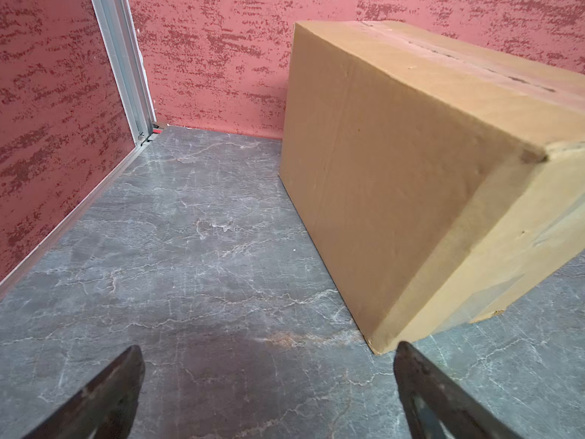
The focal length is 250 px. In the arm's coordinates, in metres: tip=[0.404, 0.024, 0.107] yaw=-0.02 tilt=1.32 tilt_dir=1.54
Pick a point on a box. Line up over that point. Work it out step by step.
Box: at (454, 172)
Going straight down, the gripper lands at: (257, 425)
Offset right in the image ≈ 0.078 m
Offset up in the image ≈ 0.055 m
Image right, in the arm's axes = (cos(yaw), sin(yaw)) = (cos(-0.02), sin(-0.02)) = (1.000, -0.020)
Image up, in the arm's axes = (-sin(yaw), cos(yaw)) = (0.020, 1.000)
Move = offset right × image right + offset up × image up = 0.078 × (1.000, -0.020) + 0.055 × (0.020, 1.000) = (0.079, 0.053) m
New position = tip + move = (0.404, 0.024) + (0.079, 0.053) = (0.483, 0.077) m
Distance to move = √(0.079² + 0.053²) = 0.095 m
Lined up to begin with (within 0.02 m)? 0.095 ≥ 0.02, so no
